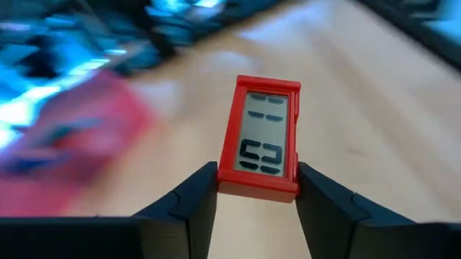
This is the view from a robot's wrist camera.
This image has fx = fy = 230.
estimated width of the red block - 33 millimetres
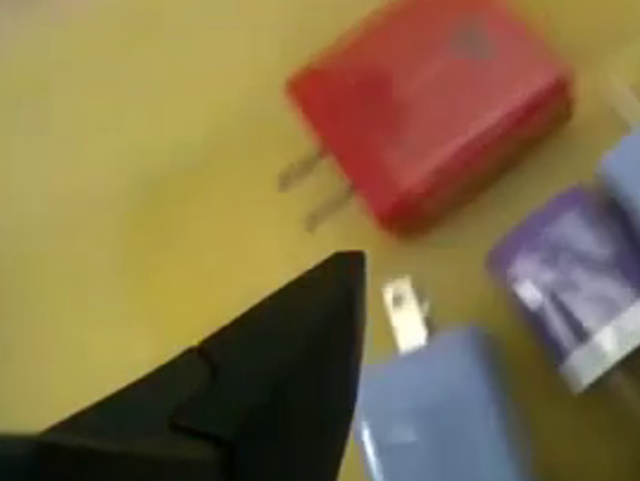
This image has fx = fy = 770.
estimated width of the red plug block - 54 millimetres
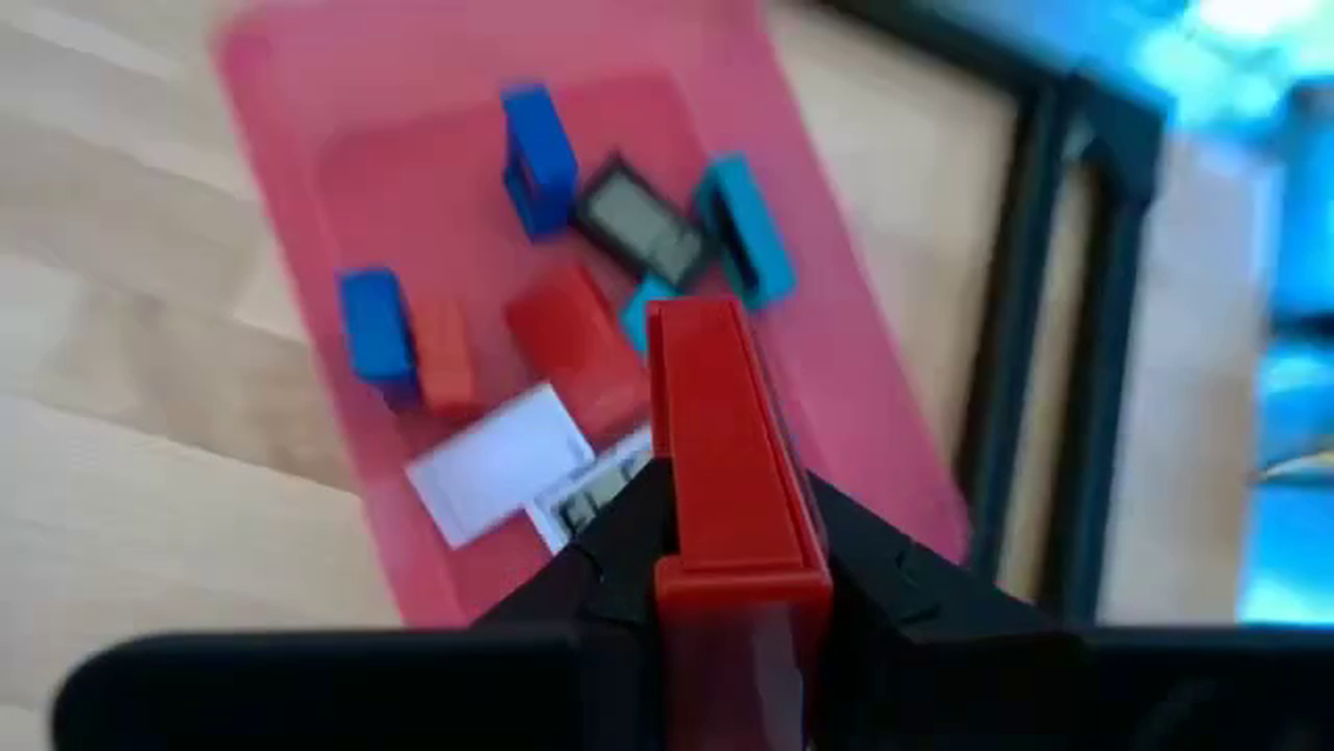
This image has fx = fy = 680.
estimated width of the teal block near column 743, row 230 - 25 millimetres
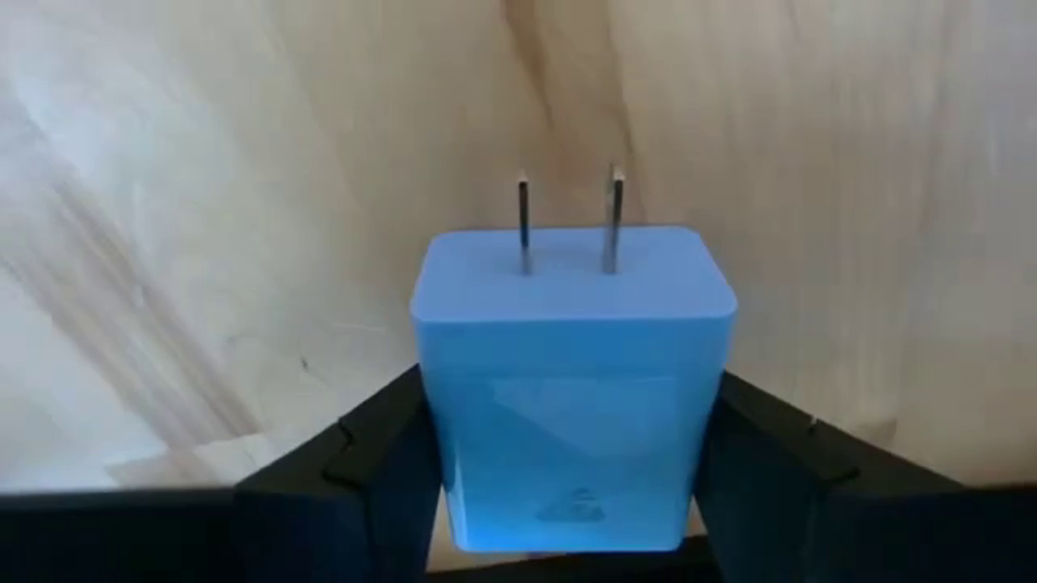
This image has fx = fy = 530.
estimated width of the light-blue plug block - 44 millimetres
